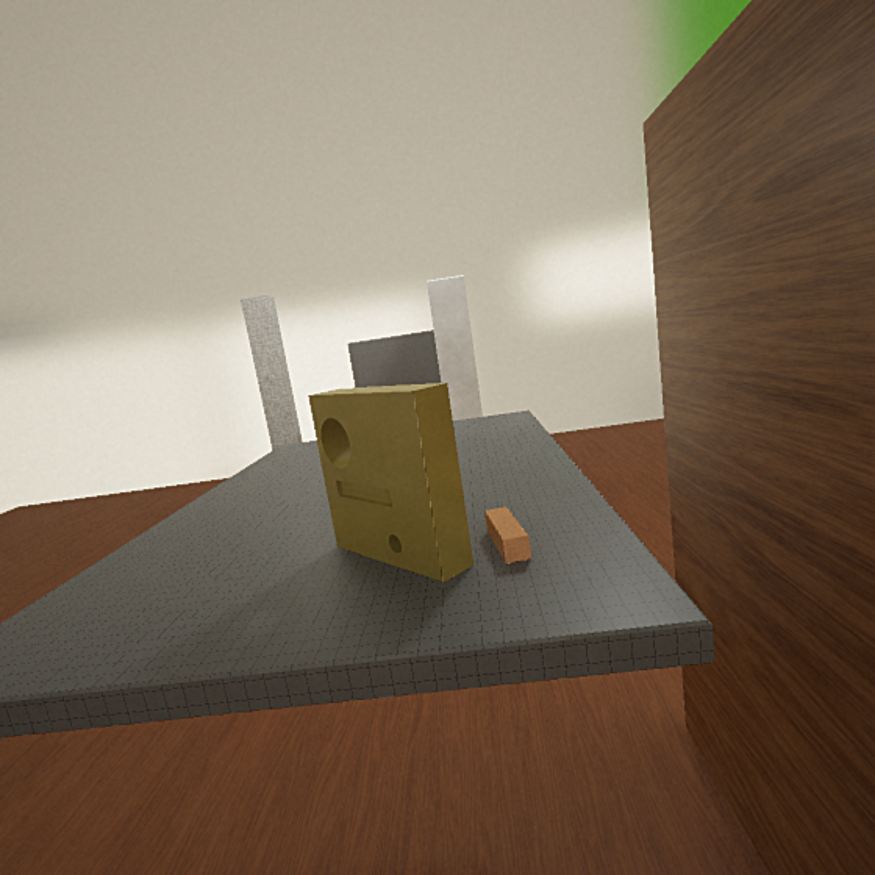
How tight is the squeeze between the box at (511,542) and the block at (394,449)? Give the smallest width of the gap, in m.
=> 0.026 m.
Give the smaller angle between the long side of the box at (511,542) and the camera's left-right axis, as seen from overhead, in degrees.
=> 84 deg.
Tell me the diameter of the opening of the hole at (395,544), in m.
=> 0.018 m.
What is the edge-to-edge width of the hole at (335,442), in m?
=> 0.049 m.
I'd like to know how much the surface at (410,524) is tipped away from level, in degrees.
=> 90 deg.
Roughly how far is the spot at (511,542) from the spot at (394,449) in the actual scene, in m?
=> 0.125 m.
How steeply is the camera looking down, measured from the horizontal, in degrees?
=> 11 deg.
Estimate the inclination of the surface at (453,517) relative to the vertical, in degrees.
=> 0 deg.
